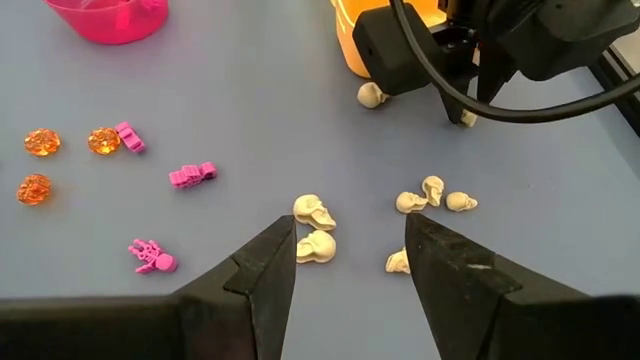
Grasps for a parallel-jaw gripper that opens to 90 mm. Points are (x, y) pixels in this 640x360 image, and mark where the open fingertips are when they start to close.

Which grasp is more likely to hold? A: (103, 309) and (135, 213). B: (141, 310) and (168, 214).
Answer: B

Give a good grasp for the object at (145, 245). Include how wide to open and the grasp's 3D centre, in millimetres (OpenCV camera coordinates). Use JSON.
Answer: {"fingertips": [[145, 290], [162, 230]], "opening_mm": 42, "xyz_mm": [-116, 57, 227]}

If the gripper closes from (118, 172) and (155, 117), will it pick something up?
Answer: Yes

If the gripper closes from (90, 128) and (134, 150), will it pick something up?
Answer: No

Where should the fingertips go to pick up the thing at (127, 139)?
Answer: [[71, 173], [157, 117]]

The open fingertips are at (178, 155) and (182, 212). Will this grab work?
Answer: Yes

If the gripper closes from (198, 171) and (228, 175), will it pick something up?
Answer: No

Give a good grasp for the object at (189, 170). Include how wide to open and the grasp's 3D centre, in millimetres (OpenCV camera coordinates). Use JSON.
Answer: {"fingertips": [[189, 162], [202, 194]], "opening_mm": 33, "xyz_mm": [-98, -1, 259]}

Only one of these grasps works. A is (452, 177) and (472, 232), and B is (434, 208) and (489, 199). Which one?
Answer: A

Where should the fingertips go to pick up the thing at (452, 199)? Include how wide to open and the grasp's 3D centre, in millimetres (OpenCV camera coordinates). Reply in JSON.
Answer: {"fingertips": [[459, 186], [461, 225]], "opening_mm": 35, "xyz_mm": [114, 21, 258]}

